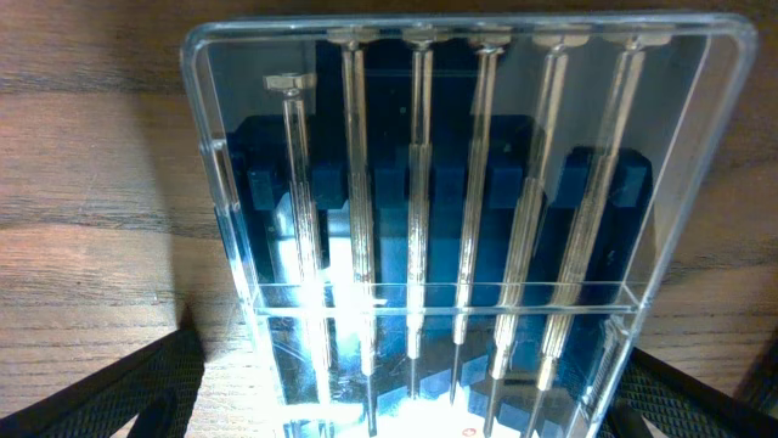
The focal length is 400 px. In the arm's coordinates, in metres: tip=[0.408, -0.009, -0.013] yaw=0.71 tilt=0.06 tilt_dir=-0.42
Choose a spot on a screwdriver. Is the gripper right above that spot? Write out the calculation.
Screwdriver: pixel (525, 225)
Going straight down, the gripper lands at: (384, 350)
Offset right in the image ≈ 0.025 m
Offset up in the image ≈ 0.041 m
Image right, in the arm's axes = (cos(yaw), sin(yaw)) = (cos(0.71), sin(0.71)) = (0.758, 0.652)
Image up, in the arm's axes = (-sin(yaw), cos(yaw)) = (-0.652, 0.758)
Move = offset right × image right + offset up × image up = 0.025 × (0.758, 0.652) + 0.041 × (-0.652, 0.758) = (-0.008, 0.047) m
New position = tip + move = (0.408, -0.009) + (-0.008, 0.047) = (0.400, 0.038) m
Distance to move = √((-0.008)² + 0.047²) = 0.048 m
Lined up (within 0.02 m)? 0.048 ≥ 0.02, so no
